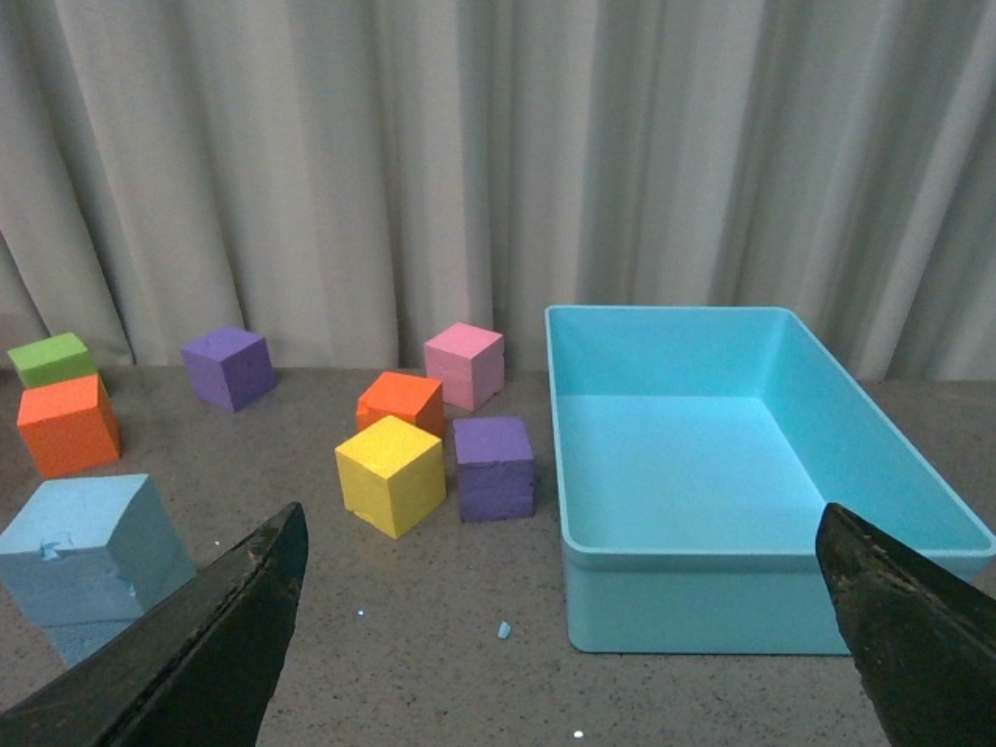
What's the approach distance from the fingertips to the nicked blue block @ (x=91, y=551)?
14.7 cm.

Work out how far left or right the nicked blue block @ (x=91, y=551) is from the claw.
21.2 cm left.

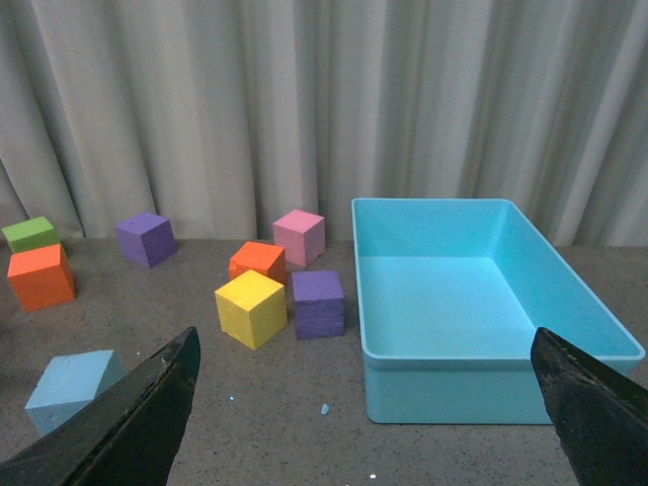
What's the approach distance from the fingertips to the nicked blue block @ (x=73, y=380)?
17.2 cm.

Work out how far left or right the nicked blue block @ (x=73, y=380) is from the claw.
23.2 cm left.

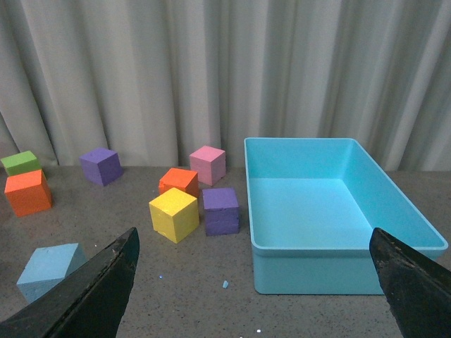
What's the approach distance from the fingertips to the block @ (x=174, y=210)?
28.2 cm.

Work out how far left or right the block @ (x=174, y=210) is from the claw.
9.1 cm left.

